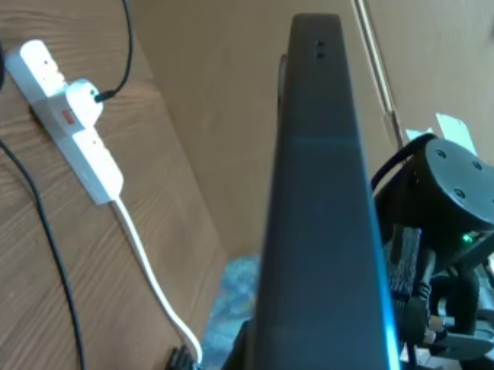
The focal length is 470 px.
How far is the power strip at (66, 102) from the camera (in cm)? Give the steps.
Physical size ≈ 19.9 cm
Opposite edges: (27, 42), (121, 185)
Size in pixels = √((121 − 27)² + (185 − 42)²) = 171 px
Distance from the camera = focal length × physical size ÷ size in pixels = 470 × 19.9 ÷ 171 = 54.7 cm
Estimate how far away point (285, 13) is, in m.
0.921
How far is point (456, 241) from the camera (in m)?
0.245
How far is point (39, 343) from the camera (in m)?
0.423
